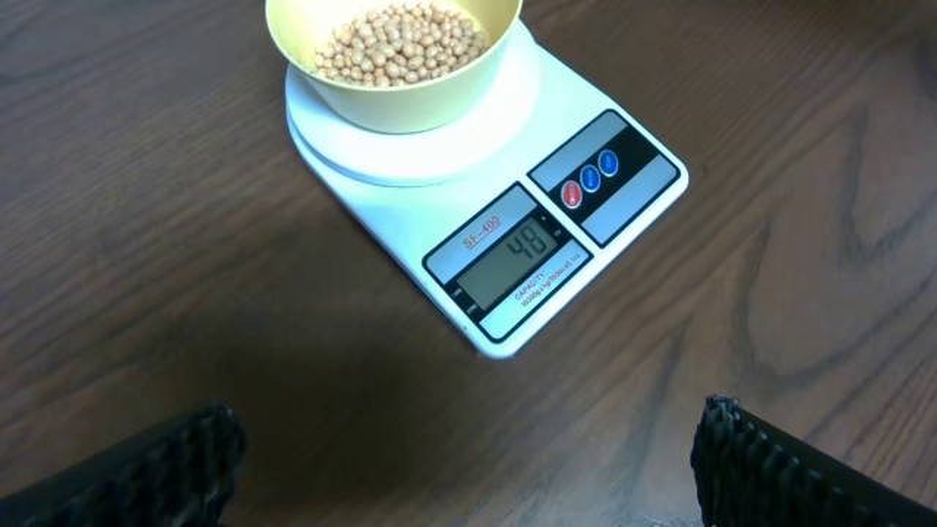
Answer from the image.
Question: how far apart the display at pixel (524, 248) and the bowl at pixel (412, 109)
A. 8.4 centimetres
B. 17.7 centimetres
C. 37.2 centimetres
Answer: A

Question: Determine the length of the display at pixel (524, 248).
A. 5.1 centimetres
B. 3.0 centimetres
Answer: A

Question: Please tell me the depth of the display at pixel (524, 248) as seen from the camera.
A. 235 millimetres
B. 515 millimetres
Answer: A

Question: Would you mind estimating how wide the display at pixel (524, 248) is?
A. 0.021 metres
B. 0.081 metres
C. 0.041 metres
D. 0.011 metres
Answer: A

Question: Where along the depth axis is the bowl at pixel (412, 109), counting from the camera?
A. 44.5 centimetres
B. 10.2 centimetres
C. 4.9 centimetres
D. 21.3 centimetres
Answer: D

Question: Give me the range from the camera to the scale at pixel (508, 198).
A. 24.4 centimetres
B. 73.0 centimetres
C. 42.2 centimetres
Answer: A

